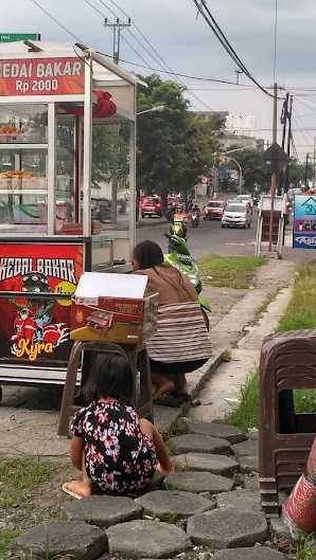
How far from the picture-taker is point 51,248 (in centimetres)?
634

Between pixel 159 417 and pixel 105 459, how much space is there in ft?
5.73

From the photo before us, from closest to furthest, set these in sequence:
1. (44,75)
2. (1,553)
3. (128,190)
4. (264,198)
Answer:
1. (1,553)
2. (44,75)
3. (128,190)
4. (264,198)

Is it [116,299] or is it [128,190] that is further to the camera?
[128,190]

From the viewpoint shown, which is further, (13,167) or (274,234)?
(274,234)

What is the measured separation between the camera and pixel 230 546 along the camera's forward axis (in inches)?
156

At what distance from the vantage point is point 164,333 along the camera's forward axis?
6552 millimetres

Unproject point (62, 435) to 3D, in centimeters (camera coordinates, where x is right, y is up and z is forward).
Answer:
(-56, -91, 536)

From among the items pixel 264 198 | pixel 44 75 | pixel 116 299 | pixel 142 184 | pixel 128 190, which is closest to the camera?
pixel 116 299

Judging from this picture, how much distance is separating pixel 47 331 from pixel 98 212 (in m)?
1.18

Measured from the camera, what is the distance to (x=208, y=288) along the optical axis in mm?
16434

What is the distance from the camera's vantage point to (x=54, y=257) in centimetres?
635

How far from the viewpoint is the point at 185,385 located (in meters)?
6.81

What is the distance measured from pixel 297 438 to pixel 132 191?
379cm

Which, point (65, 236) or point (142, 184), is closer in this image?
point (65, 236)

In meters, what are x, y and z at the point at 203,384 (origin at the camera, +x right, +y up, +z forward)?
(0.37, -0.87, 7.62)

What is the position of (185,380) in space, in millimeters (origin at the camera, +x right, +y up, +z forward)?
(200, -748, 6819)

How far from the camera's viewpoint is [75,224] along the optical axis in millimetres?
6874

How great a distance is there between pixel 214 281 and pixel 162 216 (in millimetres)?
40136

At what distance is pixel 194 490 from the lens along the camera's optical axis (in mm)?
4743

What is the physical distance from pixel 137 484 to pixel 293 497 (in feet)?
3.00

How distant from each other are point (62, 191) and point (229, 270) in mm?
13248

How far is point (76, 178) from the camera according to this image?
6.94 m
